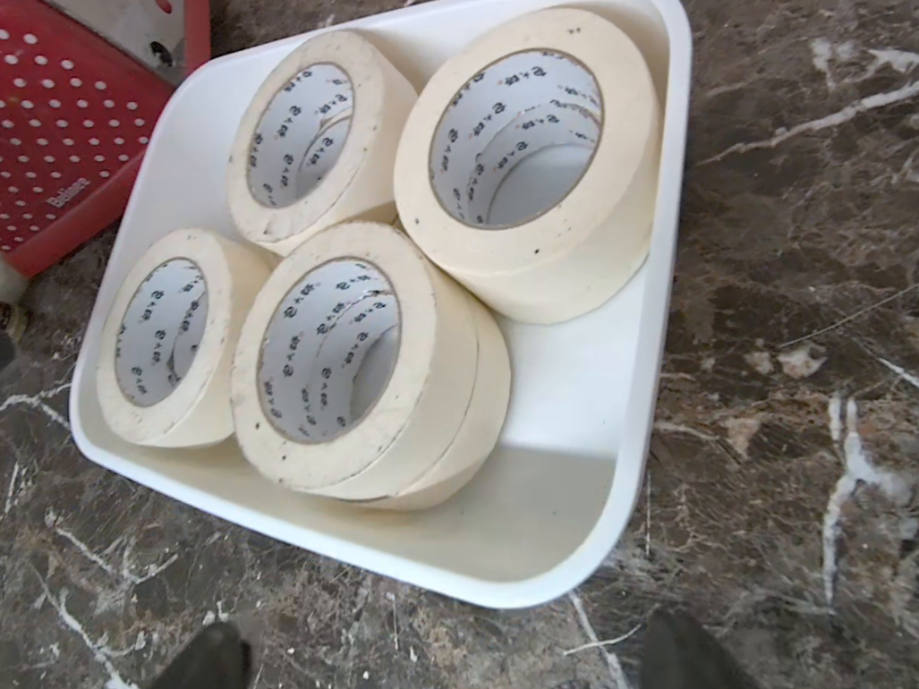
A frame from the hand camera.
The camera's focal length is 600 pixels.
### How far are the fingers' ends from the shallow white plastic box at column 591, row 355? Round it.
approximately 21 centimetres

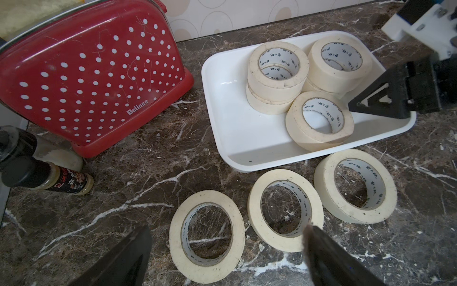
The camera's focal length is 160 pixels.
### How far are the fingers' ends from the small spice bottle at column 43, row 172? Round it.
approximately 30 centimetres

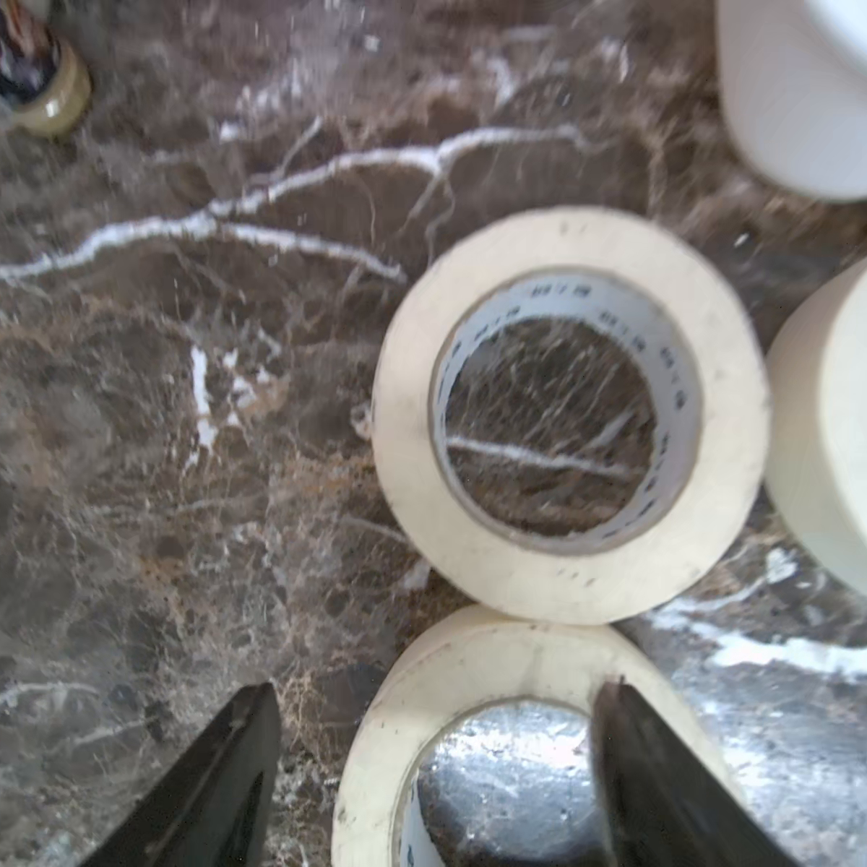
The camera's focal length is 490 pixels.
### How far are the fingers' ends from the roll at column 592, row 266? Round it.
approximately 12 centimetres

